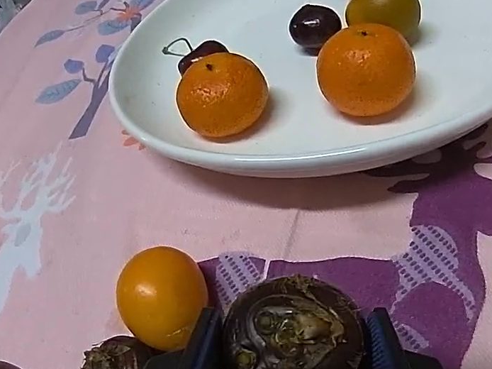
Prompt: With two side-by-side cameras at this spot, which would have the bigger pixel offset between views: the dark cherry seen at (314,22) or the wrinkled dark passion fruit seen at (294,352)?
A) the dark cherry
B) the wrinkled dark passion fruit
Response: B

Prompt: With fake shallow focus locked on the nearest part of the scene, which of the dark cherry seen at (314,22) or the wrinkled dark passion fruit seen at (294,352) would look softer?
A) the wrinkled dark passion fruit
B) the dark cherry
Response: B

